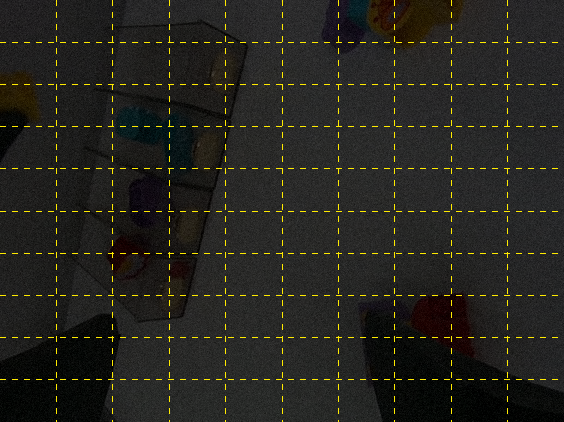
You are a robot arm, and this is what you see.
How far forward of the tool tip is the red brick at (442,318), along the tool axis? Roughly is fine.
approx. 7cm
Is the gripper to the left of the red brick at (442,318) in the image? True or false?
true
